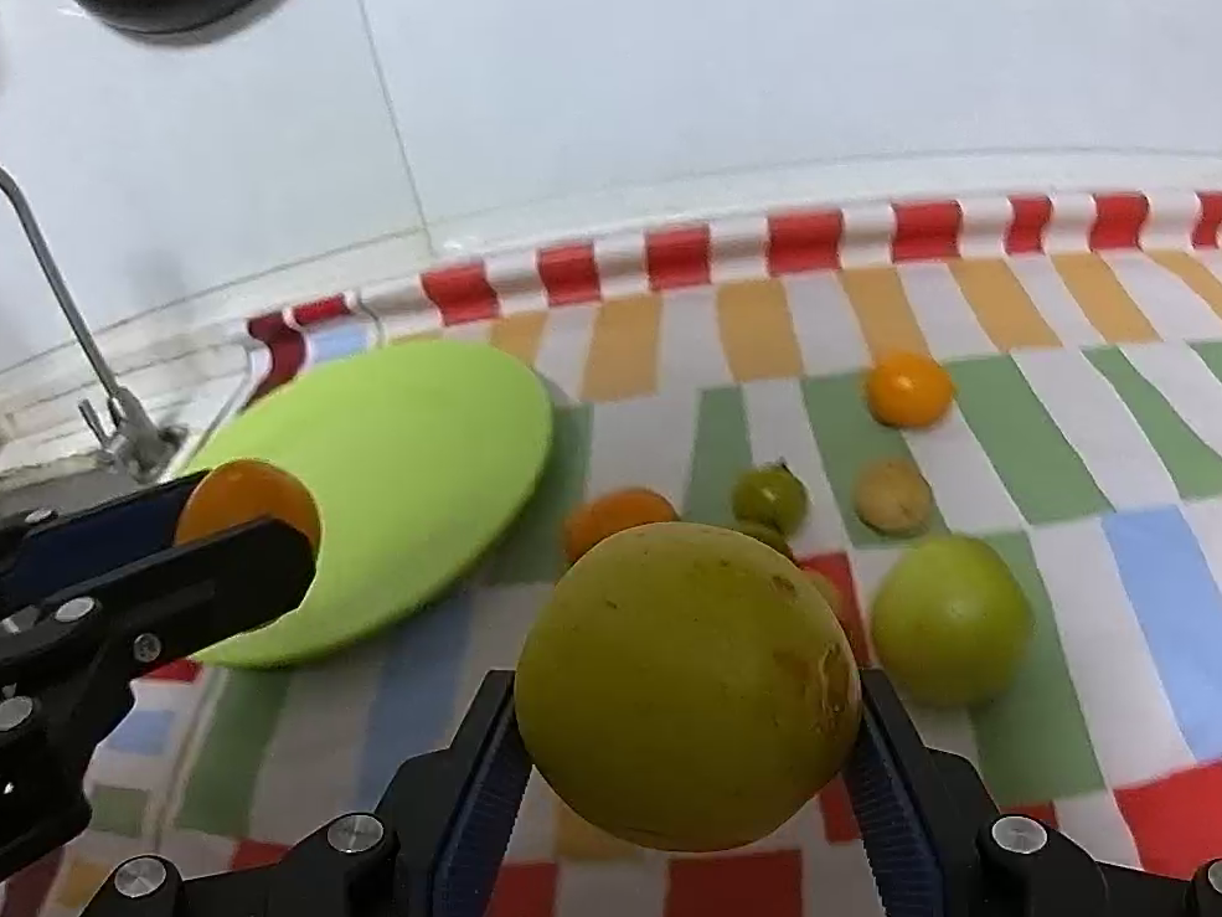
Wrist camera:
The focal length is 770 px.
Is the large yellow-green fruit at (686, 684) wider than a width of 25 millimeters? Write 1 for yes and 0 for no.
1

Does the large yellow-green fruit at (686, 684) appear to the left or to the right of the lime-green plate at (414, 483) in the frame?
Right

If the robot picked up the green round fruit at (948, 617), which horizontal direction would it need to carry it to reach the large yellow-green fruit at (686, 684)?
Left

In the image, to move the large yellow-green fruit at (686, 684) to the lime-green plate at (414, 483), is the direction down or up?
Up

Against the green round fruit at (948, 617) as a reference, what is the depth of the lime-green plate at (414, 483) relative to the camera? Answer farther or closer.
Farther

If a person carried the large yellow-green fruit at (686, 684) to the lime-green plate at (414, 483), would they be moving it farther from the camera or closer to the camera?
Farther

